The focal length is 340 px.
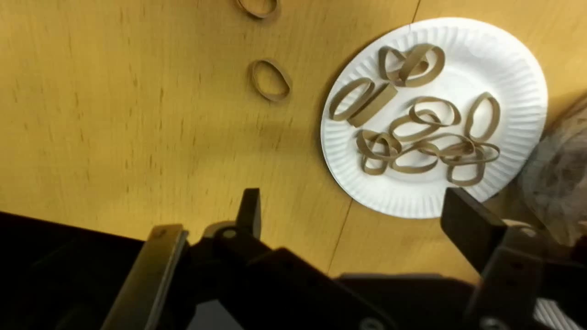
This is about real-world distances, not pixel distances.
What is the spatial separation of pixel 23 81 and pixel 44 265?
151.6 cm

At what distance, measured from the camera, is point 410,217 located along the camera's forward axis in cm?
43.1

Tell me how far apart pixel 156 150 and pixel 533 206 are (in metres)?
0.428

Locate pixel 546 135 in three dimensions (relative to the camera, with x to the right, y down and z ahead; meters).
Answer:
(0.260, -0.031, 0.346)

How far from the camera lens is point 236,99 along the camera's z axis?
0.382 metres

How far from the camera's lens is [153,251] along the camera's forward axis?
102 millimetres

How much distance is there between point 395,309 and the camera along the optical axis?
0.084m

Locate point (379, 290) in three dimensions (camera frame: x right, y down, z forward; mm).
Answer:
(23, 34, 90)

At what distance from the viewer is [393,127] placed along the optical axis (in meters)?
0.373

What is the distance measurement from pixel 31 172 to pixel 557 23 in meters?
0.645

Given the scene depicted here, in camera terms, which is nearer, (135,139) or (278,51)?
(278,51)

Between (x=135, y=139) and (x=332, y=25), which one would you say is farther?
(x=135, y=139)

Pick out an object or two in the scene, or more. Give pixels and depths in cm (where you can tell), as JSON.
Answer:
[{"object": "wooden table", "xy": [138, 119], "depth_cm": 40.8}, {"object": "bands", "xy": [373, 106]}, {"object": "white plate", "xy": [522, 110], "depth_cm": 34.5}]

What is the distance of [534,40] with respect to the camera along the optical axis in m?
0.318

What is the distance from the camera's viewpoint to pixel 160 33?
0.353m

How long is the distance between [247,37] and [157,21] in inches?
3.73

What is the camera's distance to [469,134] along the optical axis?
1.206ft

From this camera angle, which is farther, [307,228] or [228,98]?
[307,228]
